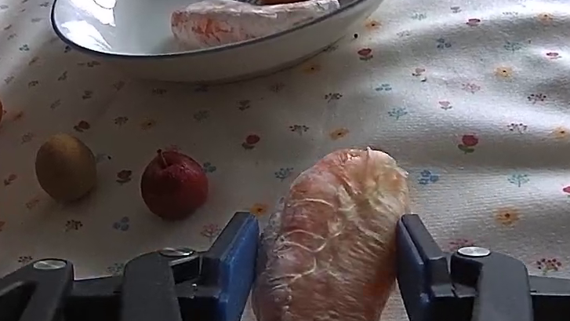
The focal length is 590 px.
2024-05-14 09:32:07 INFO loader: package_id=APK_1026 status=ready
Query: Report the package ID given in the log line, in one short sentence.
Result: The package ID is APK_1026.
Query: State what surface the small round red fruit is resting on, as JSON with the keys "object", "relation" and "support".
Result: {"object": "small round red fruit", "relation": "on", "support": "floral cloth"}
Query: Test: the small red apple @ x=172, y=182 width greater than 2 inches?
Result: no
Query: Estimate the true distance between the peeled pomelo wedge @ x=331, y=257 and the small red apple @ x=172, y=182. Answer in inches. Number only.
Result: 4.1
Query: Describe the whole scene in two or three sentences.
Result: A gripper with dark arms and blue pads is positioned around a peeled, pinkish piece of citrus fruit. Behind it, a small round brown item and a small red fruit rest on a white cloth with a floral print. A white dish with a dark rim sits further back with more pinkish pieces in it.
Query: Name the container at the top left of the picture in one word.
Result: Bowl
